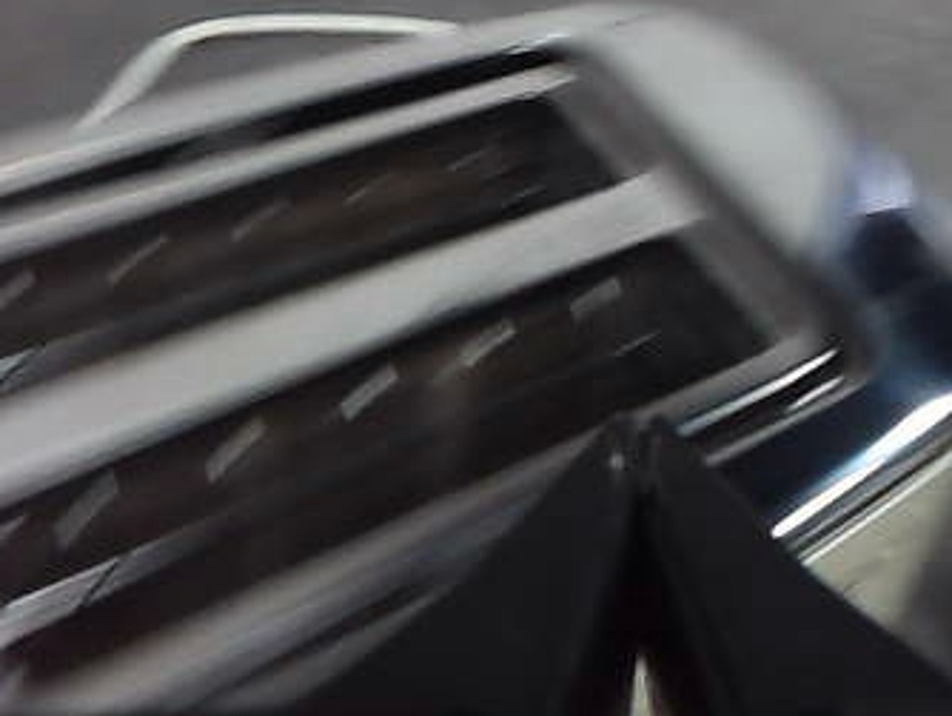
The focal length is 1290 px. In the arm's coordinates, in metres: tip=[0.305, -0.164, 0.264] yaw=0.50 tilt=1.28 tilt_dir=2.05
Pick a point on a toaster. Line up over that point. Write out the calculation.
Toaster: pixel (357, 286)
Where the gripper would land: below the picture
Gap right in the picture ≈ -0.047 m
Gap up in the picture ≈ 0.094 m
Picture right, in the arm's axes = (cos(yaw), sin(yaw)) = (cos(0.50), sin(0.50)) = (0.878, 0.479)
Picture up, in the arm's axes = (-sin(yaw), cos(yaw)) = (-0.479, 0.878)
Move = gap right × picture right + gap up × picture up = -0.047 × (0.878, 0.479) + 0.094 × (-0.479, 0.878) = (-0.086, 0.060) m
Goal = tip + move = (0.305, -0.164) + (-0.086, 0.060) = (0.219, -0.104) m
Distance to move = √((-0.086)² + 0.060²) = 0.105 m
Lined up before moving (within 0.02 m)? 0.105 ≥ 0.02, so no
